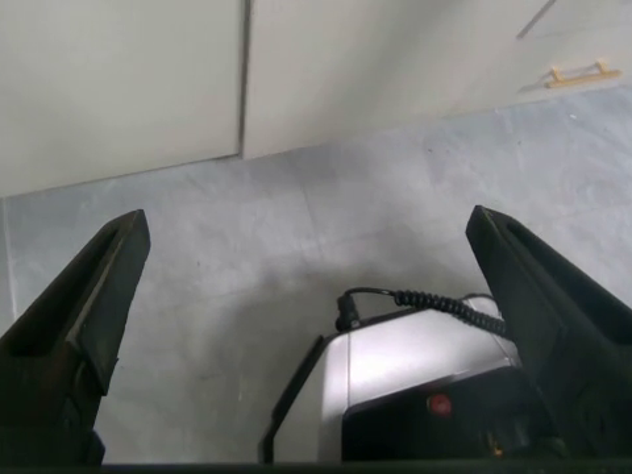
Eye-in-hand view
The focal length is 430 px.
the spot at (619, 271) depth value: 96.2cm
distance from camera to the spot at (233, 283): 78.3cm
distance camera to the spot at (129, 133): 58.1cm
